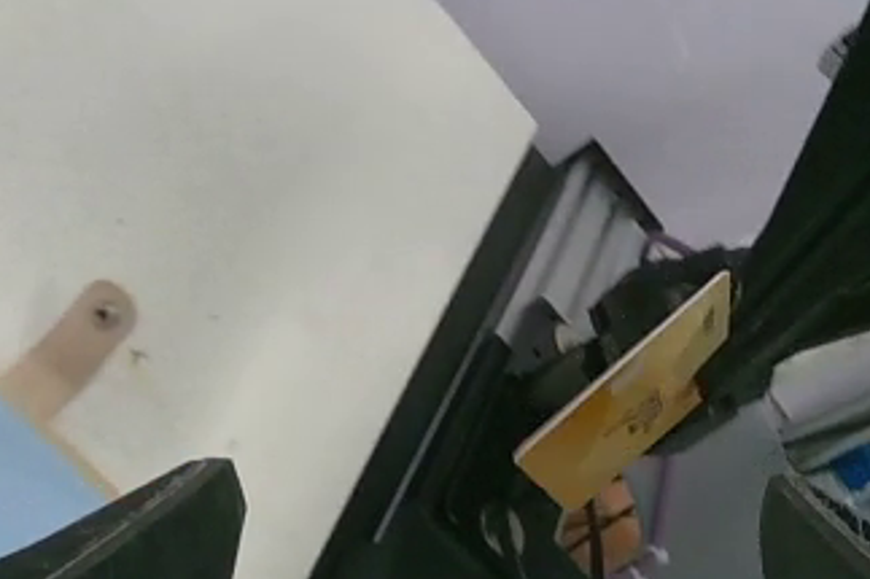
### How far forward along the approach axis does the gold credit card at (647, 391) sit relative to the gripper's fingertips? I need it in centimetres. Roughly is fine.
6cm along the approach axis.

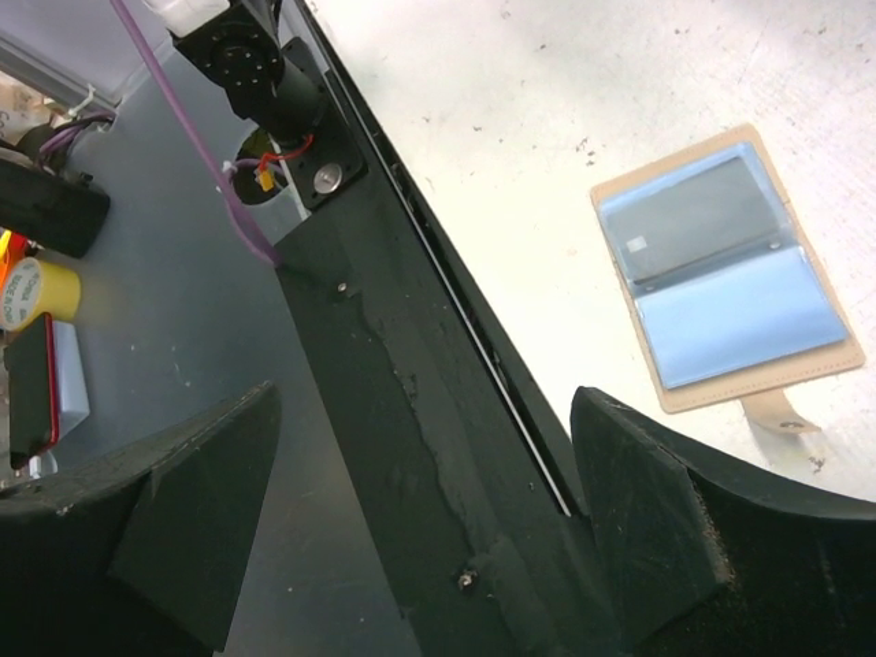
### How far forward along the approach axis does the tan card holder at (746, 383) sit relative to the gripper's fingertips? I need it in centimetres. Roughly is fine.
9cm along the approach axis.

